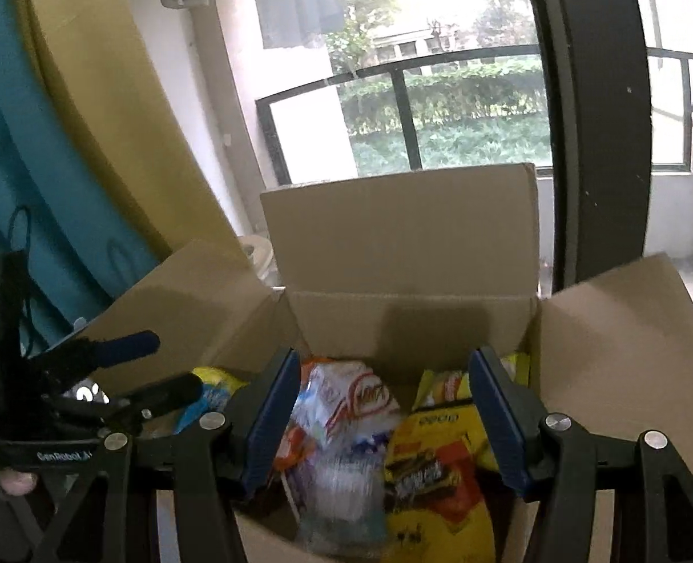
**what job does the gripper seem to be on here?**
picking packets from a box

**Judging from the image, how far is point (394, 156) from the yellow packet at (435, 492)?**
About 65.5 inches apart.

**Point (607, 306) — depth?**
The depth is 7.5 inches.

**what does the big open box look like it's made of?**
brown cardboard

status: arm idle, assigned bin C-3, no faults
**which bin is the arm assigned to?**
The arm is assigned to bin C-3.

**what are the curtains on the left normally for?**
They're used to cover a window and block light.

